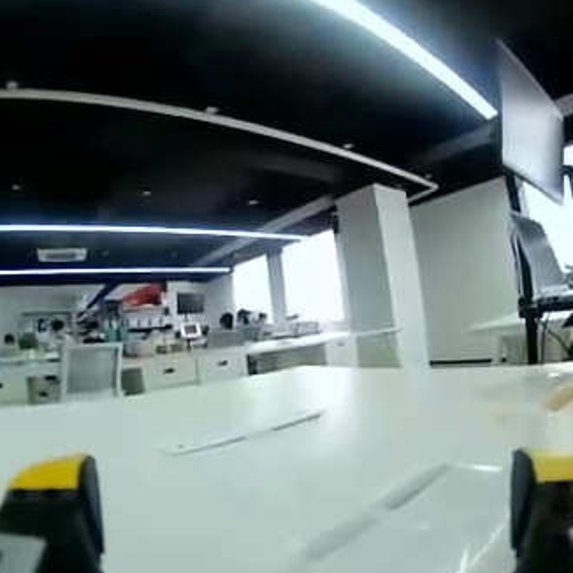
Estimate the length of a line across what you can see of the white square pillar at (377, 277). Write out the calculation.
Real size ≈ 102.5 cm
Edges: (345, 282), (418, 273)
Size in pixels = √((418 - 345)² + (282 - 273)²) = 74 px
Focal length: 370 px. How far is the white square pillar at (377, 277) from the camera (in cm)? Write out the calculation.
Depth = focal length × real size / size in pixels = 370 × 102.5 / 74 = 512.5 cm
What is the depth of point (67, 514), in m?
0.064
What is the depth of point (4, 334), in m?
5.450
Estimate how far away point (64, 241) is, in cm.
545.2
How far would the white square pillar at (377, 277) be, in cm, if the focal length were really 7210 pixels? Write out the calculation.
Depth = focal length × real size / size in pixels = 7210 × 102.5 / 74 = 9986.8 cm
